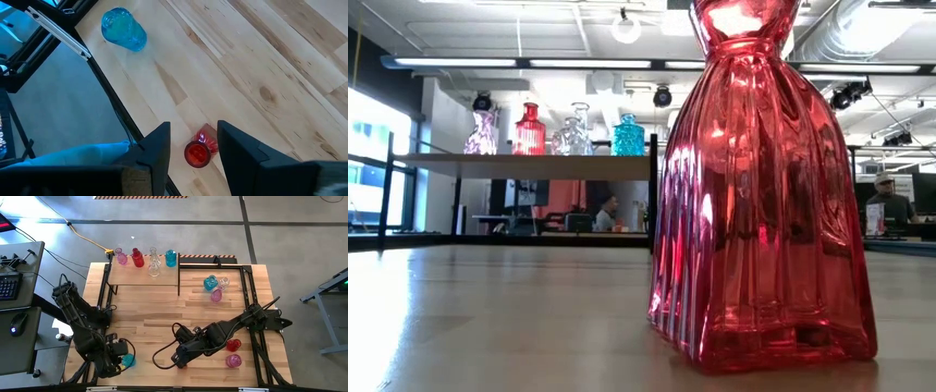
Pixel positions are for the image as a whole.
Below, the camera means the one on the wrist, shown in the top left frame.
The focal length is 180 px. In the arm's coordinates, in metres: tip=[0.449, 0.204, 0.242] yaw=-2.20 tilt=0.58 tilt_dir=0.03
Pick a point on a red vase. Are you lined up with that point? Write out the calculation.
Red vase: pixel (196, 153)
Spot straight below the gripper: (231, 117)
Gap right in the image ≈ -0.036 m
Gap up in the image ≈ -0.047 m
Image right, in the arm's axes = (cos(yaw), sin(yaw)) = (cos(-2.20), sin(-2.20)) = (-0.589, -0.808)
Image up, in the arm's axes = (-sin(yaw), cos(yaw)) = (0.808, -0.589)
Move = gap right × image right + gap up × image up = -0.036 × (-0.589, -0.808) + (-0.047) × (0.808, -0.589) = (-0.017, 0.057) m
Target = tip + move = (0.449, 0.204) + (-0.017, 0.057) = (0.432, 0.261) m
Distance to move = √((-0.017)² + 0.057²) = 0.059 m
Lined up (within 0.02 m)? 0.059 ≥ 0.02, so no
